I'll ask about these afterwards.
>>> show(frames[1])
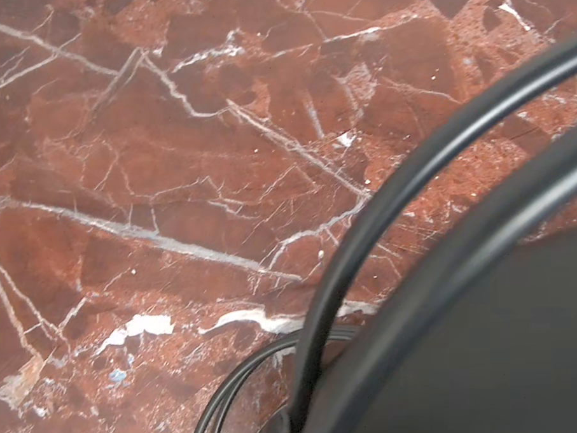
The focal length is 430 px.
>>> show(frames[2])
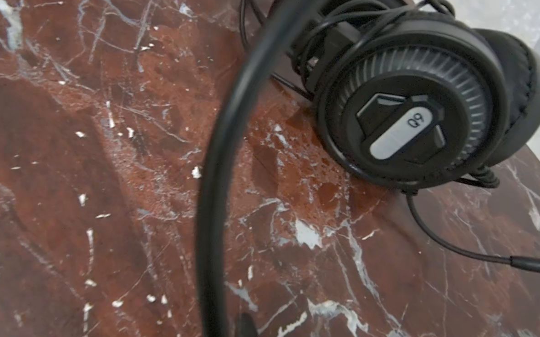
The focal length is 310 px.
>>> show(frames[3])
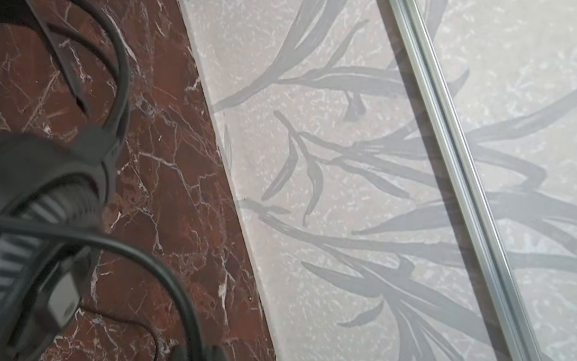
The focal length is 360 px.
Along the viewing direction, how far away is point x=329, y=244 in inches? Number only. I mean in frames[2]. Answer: 8.1
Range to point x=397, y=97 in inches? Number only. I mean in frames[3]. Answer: 24.6
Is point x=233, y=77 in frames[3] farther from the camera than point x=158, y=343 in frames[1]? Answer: yes
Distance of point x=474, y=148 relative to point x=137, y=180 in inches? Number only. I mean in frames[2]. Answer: 7.3
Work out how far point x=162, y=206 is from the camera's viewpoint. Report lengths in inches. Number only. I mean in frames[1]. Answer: 12.3
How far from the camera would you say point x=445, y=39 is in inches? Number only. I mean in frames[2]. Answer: 6.7
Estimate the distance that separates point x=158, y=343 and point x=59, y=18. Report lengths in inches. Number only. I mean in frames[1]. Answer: 9.7
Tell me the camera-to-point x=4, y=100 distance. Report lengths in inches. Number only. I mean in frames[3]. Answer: 14.8
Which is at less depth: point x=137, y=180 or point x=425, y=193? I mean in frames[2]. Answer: point x=137, y=180
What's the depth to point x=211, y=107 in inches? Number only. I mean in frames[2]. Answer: 7.8
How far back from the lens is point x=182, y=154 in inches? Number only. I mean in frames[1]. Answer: 12.5
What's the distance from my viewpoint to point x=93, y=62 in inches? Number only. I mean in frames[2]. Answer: 6.5
